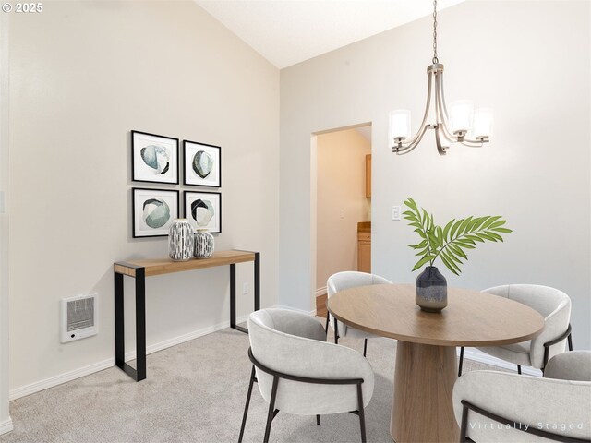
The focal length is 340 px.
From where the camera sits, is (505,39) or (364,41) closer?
(505,39)

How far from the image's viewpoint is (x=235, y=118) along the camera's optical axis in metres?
3.44

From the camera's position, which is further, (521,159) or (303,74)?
(303,74)

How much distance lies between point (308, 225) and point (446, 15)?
87.8 inches

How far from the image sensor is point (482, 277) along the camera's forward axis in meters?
2.64

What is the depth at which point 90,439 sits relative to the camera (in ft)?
5.57

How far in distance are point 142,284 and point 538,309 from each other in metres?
2.45

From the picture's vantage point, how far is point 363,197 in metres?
5.46

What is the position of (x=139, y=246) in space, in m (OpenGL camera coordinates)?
(-1.23, -0.20, -2.72)

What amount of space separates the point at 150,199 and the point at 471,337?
2408mm

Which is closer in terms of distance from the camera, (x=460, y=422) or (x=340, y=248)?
(x=460, y=422)

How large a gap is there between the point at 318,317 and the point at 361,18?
295 centimetres

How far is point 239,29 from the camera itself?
3346mm

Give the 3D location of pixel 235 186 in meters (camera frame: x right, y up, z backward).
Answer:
(-0.60, 0.35, -3.45)

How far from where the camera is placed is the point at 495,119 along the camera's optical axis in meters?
2.56

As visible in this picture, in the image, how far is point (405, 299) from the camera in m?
1.79

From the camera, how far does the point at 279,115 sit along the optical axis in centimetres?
393

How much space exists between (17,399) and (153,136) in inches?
77.2

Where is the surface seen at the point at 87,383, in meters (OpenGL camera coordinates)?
(-1.38, -1.07, -2.27)

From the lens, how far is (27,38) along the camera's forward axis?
212cm

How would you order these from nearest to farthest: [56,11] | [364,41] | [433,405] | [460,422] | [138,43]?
[460,422] → [433,405] → [56,11] → [138,43] → [364,41]

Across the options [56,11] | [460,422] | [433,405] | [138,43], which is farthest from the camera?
[138,43]

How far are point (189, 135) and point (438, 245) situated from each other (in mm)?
2330
